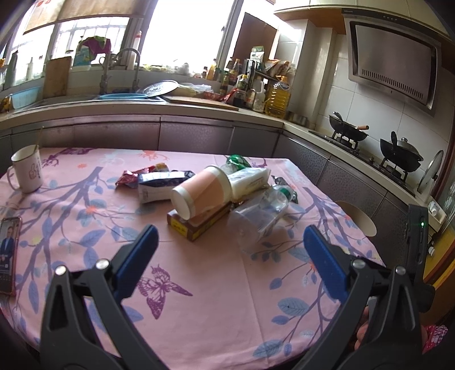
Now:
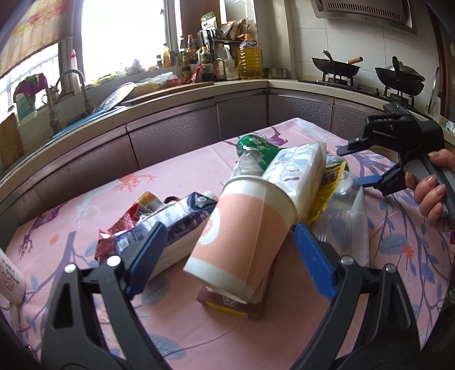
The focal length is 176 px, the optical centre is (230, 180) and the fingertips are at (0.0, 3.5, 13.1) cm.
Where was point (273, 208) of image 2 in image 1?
[219, 182]
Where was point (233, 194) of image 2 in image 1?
[205, 170]
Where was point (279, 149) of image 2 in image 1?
[247, 167]
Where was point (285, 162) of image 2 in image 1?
[242, 171]
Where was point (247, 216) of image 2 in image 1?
[206, 178]
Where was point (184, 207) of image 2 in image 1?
[181, 174]
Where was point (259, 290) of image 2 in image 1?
[199, 220]
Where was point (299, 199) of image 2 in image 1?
[235, 186]
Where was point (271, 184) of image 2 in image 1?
[223, 172]
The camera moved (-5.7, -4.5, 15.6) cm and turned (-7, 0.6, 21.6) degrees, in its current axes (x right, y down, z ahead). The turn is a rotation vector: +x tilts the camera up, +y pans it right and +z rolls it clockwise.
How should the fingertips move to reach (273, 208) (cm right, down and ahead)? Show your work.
Same point in image 1: (219, 182)
Lens distortion: small
Corrected for the turn = (219, 182) rotated by (7, -0.6, -21.6) degrees = (215, 165)
Parallax in x = 215 - 273 = -58 px
Pixels from centre = 215 - 230 = -15 px
Depth = (focal length * move right - pixels from centre * move ahead) / parallax = (176 * (-5.7) - (-15) * 15.6) / (-58) = (-1003.2 - (-234)) / (-58) = -769.2 / (-58) = 13.3 cm
Right of the camera = (x - centre x) * depth / focal length = (273 - 230) * 13.3 / 176 = 3.2 cm
Down from the camera = (y - centre y) * depth / focal length = (208 - 180) * 13.3 / 176 = 2.1 cm
From the fingertips = (right, down, depth) - fingertips = (3.2, 2.1, 13.3) - (0.0, 3.5, 13.1) = (3.2, -1.4, 0.2) cm
If I closed now, would that point be between the fingertips? maybe
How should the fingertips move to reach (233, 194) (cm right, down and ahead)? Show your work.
Same point in image 1: (205, 170)
Lens distortion: small
Corrected for the turn = (205, 170) rotated by (7, -0.6, -21.6) degrees = (197, 159)
Parallax in x = 197 - 233 = -36 px
Pixels from centre = 197 - 230 = -33 px
Depth = (focal length * move right - pixels from centre * move ahead) / parallax = (176 * (-5.7) - (-33) * 15.6) / (-36) = (-1003.2 - (-514.8)) / (-36) = -488.4 / (-36) = 13.6 cm
Right of the camera = (x - centre x) * depth / focal length = (233 - 230) * 13.6 / 176 = 0.2 cm
Down from the camera = (y - centre y) * depth / focal length = (194 - 180) * 13.6 / 176 = 1.1 cm
From the fingertips = (right, down, depth) - fingertips = (0.2, 1.1, 13.6) - (0.0, 3.5, 13.1) = (0.2, -2.4, 0.5) cm
If I closed now, would that point be between the fingertips? no
